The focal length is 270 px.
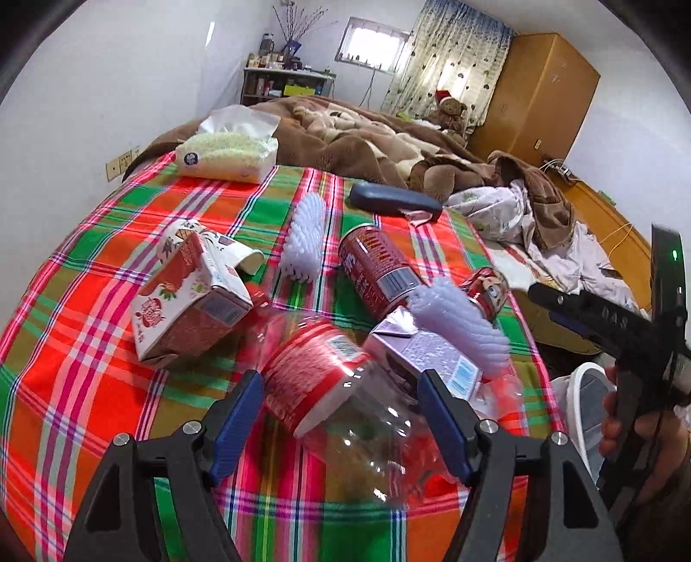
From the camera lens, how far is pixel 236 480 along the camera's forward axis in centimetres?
11.5

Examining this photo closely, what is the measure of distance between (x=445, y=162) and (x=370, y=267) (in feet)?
2.202

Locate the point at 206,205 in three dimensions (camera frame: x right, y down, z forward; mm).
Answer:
(-161, -115, 269)

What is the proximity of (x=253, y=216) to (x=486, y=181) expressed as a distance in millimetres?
804

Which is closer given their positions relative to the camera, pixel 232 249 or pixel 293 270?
pixel 232 249

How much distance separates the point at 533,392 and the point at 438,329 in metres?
0.162

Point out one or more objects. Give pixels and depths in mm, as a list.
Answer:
- plastic bottle (340, 389): 112 mm

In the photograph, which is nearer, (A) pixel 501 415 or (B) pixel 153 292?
(B) pixel 153 292

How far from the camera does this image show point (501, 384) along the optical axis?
20.8cm

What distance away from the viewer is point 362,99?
194.2 centimetres

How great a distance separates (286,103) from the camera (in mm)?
837

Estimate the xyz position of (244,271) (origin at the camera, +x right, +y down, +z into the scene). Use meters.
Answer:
(-0.078, -0.025, 0.200)

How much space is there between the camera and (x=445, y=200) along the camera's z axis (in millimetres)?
559

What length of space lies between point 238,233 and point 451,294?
20.8cm

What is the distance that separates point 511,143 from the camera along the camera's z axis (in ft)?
4.788

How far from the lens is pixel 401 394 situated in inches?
5.12

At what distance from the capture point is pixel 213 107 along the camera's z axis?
4.366 feet
